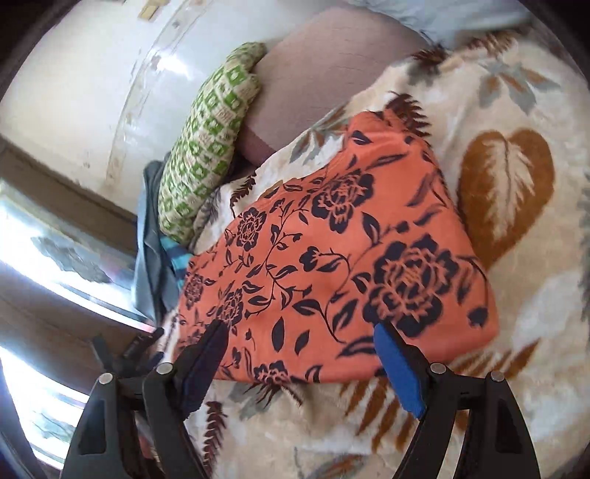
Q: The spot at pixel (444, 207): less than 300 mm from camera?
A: yep
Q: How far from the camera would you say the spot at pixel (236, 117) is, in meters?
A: Roughly 0.412 m from the viewpoint.
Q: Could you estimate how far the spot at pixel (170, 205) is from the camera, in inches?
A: Around 21.3 in.
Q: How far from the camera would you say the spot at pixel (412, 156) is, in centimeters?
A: Estimated at 16.9 cm.
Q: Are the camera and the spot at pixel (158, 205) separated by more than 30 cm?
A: yep
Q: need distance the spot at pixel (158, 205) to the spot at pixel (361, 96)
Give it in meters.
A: I get 0.611 m.
